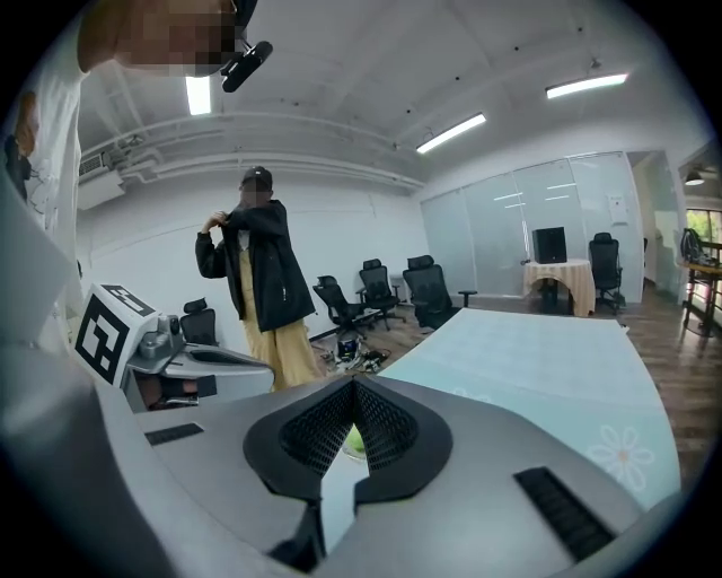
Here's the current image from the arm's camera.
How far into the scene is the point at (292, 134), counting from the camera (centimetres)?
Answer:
About 206.7 centimetres
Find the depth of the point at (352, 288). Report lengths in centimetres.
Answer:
About 303.1 centimetres
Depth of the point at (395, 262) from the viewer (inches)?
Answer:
About 139.6 inches
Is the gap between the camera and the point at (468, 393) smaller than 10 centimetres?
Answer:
No
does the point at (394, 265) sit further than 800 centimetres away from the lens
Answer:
No
